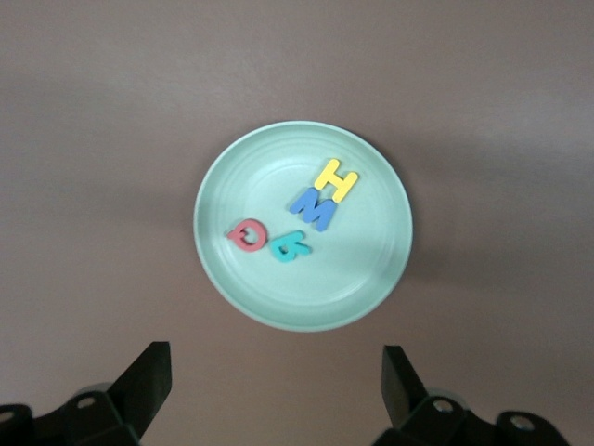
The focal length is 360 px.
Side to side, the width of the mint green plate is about 199 mm.
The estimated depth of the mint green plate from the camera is 364 mm.
